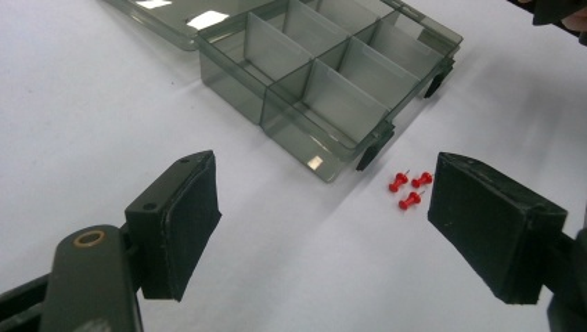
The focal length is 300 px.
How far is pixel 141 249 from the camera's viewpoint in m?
0.072

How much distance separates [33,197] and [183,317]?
103mm

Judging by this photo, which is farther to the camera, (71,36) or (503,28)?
(503,28)

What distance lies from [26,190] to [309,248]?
6.15 inches

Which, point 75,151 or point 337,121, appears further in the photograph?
point 337,121

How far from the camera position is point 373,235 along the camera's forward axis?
0.187 meters

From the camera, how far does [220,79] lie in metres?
0.209

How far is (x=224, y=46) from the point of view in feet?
0.730

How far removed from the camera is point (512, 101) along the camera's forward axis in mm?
304

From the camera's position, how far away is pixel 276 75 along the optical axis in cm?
23.9

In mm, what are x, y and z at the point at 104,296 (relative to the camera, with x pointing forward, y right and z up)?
(52, -33, -23)

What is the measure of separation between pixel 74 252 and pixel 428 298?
175mm

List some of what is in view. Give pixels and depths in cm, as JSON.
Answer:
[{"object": "box", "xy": [332, 83], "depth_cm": 20.7}, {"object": "pins", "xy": [410, 201], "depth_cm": 20.1}]

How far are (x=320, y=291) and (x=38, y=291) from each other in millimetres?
128

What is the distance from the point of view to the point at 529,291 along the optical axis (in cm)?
6.0

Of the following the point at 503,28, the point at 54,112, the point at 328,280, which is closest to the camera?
the point at 328,280

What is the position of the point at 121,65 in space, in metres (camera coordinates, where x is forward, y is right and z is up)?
(0.221, -0.128, 0.075)

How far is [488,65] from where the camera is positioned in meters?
0.333
